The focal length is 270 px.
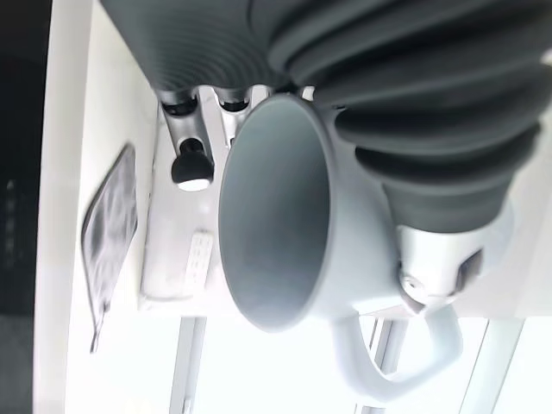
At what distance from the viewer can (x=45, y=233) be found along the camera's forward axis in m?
0.294

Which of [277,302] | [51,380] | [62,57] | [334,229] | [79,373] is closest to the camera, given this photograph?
[334,229]

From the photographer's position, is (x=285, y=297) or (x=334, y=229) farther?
(x=285, y=297)

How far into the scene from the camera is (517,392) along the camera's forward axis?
150.3cm

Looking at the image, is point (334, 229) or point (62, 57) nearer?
point (334, 229)

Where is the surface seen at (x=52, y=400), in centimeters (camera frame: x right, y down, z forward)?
(-28.6, 22.8, 33.3)

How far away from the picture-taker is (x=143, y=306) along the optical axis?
865 mm

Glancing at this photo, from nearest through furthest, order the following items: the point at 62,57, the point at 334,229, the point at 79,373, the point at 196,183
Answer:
the point at 334,229
the point at 196,183
the point at 62,57
the point at 79,373

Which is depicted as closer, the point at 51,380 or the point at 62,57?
the point at 62,57

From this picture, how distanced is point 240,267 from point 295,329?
0.043 meters

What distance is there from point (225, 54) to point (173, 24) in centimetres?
1.5

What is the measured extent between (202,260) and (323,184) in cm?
80.6

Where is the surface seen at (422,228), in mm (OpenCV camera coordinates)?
(37, 2, 71)

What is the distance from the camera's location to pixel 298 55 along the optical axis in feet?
0.198

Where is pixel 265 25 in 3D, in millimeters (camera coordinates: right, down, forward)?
(-3, -42, 57)

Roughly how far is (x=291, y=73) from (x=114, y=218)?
1.476 feet

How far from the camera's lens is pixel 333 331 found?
0.295 ft

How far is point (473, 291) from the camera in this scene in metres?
1.076

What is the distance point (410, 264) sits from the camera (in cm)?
8.1

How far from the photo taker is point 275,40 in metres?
0.061

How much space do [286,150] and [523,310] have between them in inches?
60.35

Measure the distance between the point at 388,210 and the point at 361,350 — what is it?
5.0 cm

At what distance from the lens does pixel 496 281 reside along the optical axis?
1089 mm
